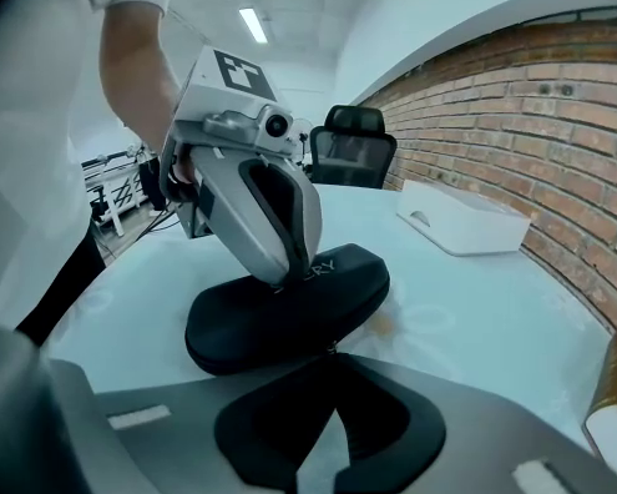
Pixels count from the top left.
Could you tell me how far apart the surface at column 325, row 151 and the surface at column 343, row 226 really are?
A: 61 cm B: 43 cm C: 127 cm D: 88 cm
D
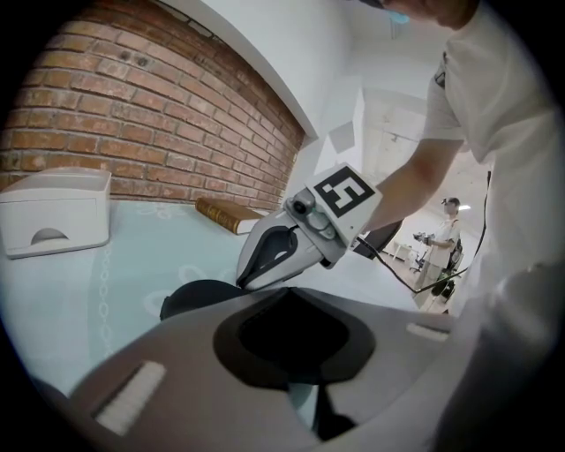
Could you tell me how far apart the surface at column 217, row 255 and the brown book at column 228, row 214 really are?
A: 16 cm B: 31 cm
A
